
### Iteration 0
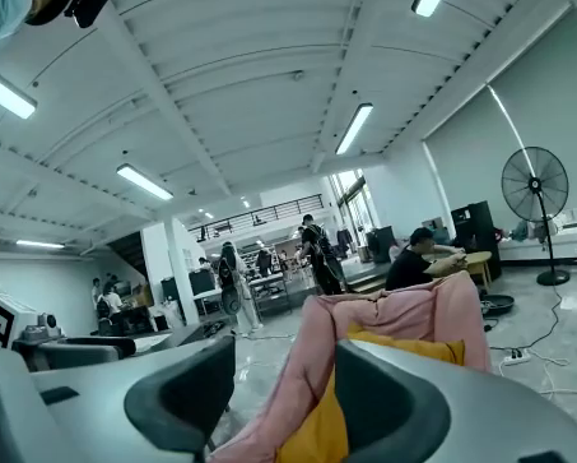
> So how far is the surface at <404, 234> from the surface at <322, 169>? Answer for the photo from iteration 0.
258 cm

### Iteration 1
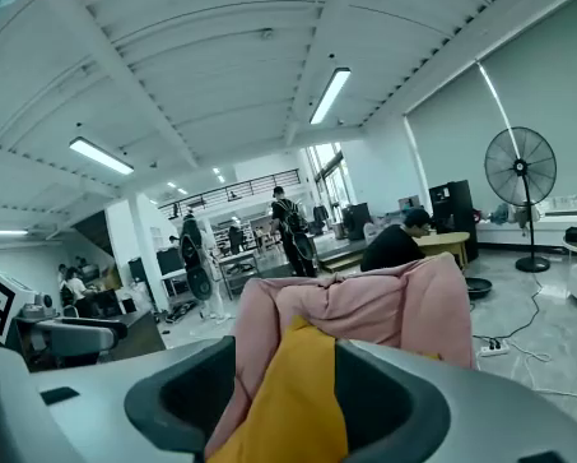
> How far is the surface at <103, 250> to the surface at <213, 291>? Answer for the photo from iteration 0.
322 cm
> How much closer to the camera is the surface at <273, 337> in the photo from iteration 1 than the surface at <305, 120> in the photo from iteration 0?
212 cm
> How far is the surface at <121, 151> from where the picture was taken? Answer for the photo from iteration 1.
230 cm
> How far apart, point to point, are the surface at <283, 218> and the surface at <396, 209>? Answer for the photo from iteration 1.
269 cm
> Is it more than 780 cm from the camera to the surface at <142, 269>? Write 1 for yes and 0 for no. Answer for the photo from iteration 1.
0
